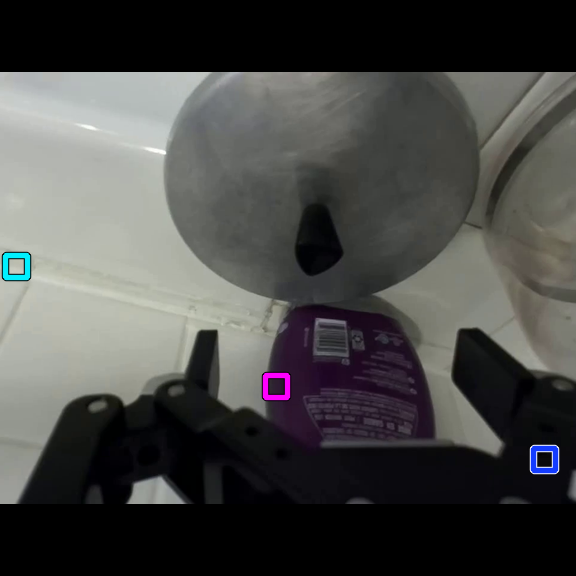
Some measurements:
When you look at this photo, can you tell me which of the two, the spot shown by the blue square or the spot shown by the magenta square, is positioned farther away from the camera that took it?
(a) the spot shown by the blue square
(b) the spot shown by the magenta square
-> (b)
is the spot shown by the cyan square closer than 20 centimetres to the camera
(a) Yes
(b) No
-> (b)
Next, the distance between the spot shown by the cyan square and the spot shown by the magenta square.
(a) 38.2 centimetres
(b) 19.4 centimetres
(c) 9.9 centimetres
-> (b)
